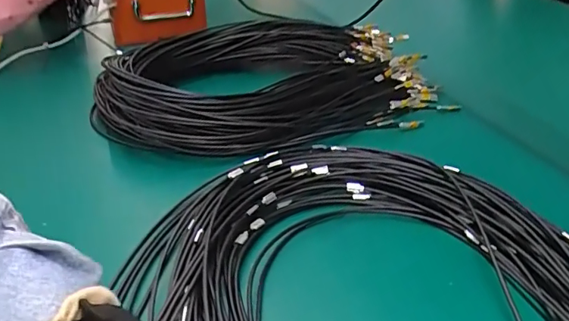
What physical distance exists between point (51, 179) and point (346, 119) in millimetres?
775

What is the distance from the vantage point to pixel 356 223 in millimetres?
475

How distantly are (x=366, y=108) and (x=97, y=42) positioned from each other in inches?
19.73

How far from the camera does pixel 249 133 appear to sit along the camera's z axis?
58.2 cm

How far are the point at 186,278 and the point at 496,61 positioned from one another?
67.09 inches

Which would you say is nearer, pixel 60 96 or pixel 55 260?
pixel 55 260

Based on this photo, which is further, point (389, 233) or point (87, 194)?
point (87, 194)

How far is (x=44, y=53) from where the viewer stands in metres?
0.854

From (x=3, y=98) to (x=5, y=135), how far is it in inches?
4.40

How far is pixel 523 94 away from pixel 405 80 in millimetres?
1410

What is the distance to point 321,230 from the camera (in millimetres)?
469

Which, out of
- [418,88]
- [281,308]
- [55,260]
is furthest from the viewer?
[418,88]

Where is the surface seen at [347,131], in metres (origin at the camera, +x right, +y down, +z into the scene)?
(0.080, -0.037, 0.623)

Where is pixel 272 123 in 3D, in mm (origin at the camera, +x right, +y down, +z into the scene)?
(-15, -45, 597)

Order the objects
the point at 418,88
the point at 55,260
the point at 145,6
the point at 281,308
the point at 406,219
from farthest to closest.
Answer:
the point at 145,6
the point at 418,88
the point at 406,219
the point at 281,308
the point at 55,260

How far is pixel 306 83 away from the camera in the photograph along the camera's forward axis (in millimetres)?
669

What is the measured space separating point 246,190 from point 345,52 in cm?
38.2

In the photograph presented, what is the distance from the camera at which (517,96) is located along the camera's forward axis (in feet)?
6.303

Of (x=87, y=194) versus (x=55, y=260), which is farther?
(x=87, y=194)

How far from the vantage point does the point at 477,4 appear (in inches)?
58.51

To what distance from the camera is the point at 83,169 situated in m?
1.071

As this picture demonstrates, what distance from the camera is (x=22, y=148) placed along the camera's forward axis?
1.059 metres

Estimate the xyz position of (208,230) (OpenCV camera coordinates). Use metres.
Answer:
(-0.065, 0.060, 0.421)
